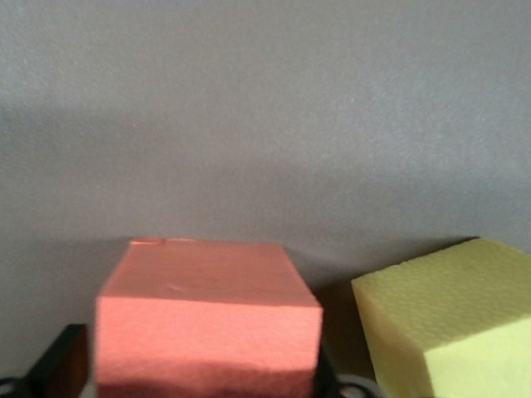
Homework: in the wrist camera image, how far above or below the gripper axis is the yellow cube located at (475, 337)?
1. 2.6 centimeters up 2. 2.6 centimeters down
1. 2.6 centimeters up
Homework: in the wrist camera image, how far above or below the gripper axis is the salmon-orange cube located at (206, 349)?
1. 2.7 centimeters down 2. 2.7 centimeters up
2. 2.7 centimeters up
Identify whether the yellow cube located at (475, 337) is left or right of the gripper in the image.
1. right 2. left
1. right
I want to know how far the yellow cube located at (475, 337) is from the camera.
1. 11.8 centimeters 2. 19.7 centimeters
1. 11.8 centimeters
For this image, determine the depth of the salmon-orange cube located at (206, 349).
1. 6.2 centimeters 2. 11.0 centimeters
2. 11.0 centimeters
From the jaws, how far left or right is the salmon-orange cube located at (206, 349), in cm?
0.8 centimeters right.
